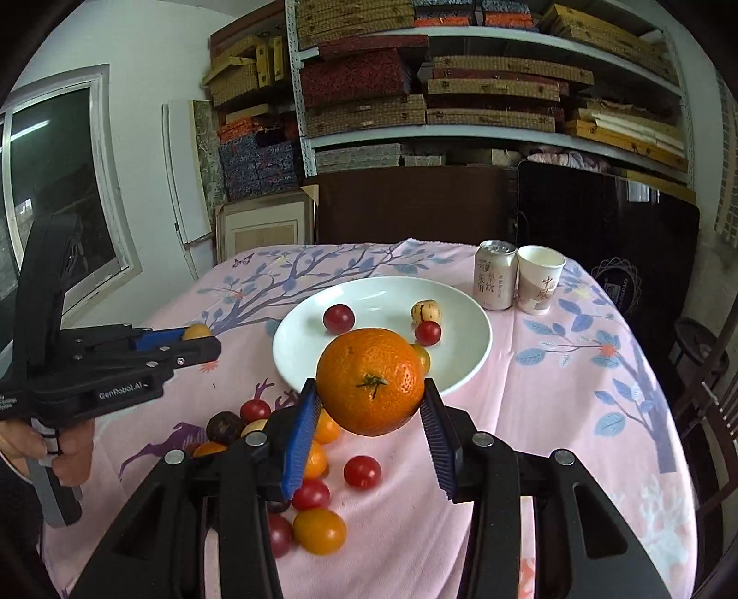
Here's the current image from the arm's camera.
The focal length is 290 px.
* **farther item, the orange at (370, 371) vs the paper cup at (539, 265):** The paper cup
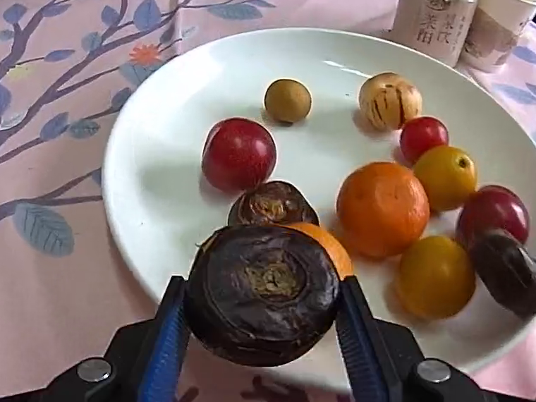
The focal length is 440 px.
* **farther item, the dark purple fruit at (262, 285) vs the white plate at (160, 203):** The white plate
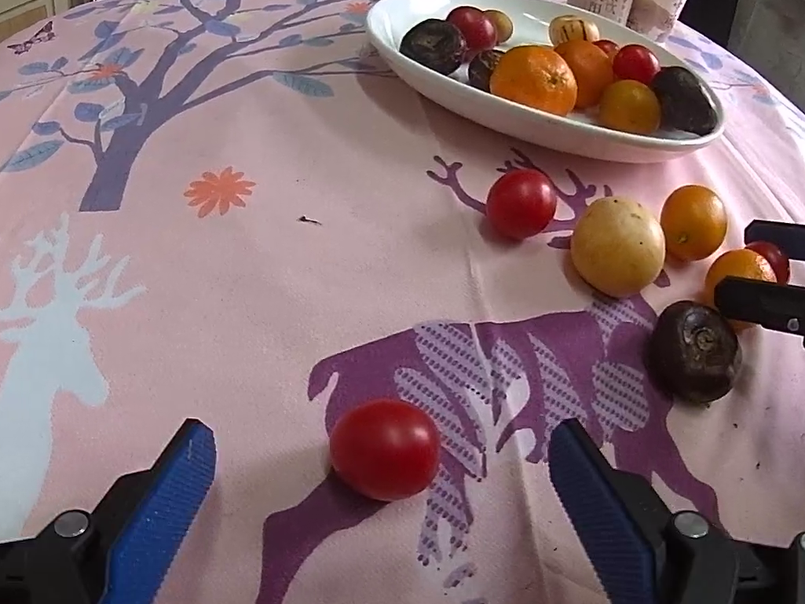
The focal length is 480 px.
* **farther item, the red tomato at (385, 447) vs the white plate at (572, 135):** The white plate
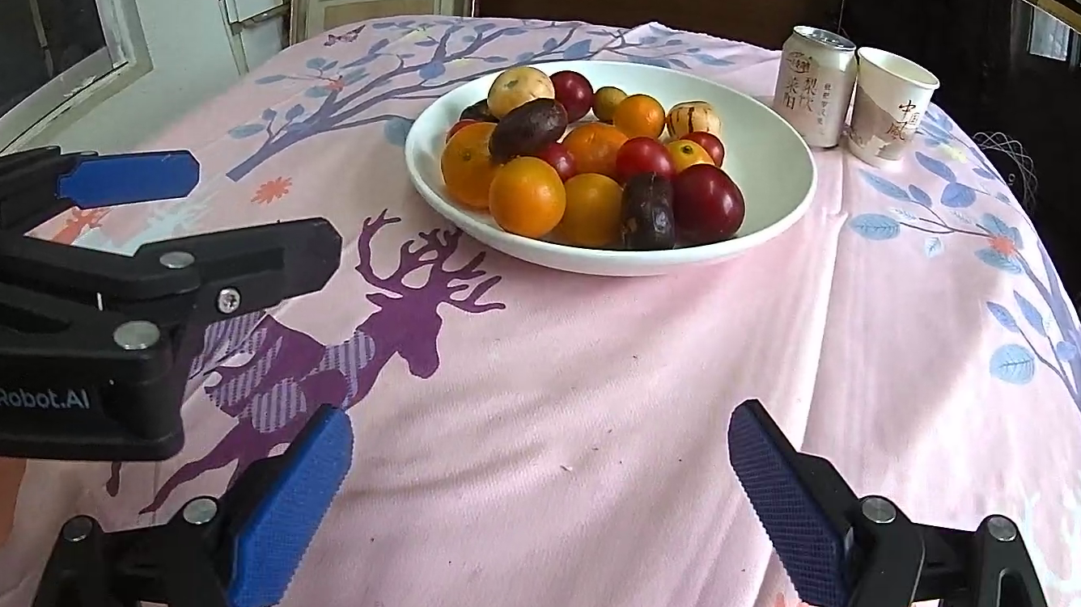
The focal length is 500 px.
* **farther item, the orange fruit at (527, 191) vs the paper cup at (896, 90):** The paper cup
